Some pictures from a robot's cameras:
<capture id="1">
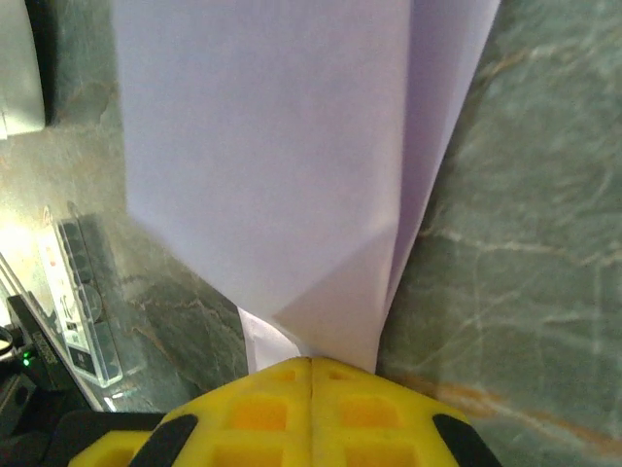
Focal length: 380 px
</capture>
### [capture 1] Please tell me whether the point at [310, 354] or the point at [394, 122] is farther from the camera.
The point at [310, 354] is more distant.

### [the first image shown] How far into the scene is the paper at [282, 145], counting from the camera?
8.4 centimeters, roughly.

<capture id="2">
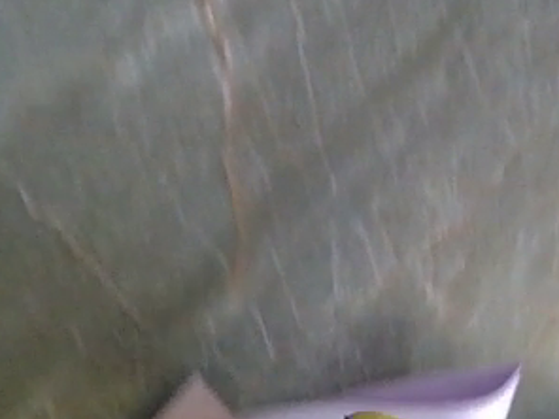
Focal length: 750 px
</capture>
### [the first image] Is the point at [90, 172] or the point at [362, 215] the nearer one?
The point at [362, 215] is closest.

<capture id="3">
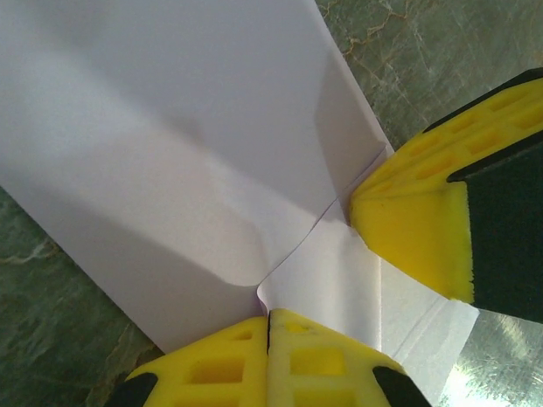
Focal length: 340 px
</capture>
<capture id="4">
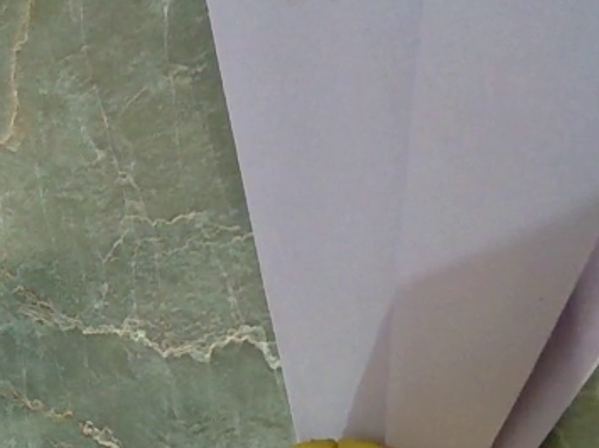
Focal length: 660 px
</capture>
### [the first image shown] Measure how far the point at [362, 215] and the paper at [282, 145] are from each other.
2.5 centimeters or so.

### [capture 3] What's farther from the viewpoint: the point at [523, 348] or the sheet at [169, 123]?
The farther one is the point at [523, 348].

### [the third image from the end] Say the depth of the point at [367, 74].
Estimated at 10.1 centimeters.

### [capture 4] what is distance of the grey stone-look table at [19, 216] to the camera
About 16.1 centimeters from the camera.

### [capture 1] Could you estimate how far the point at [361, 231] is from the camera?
Looks like 7.6 centimeters.

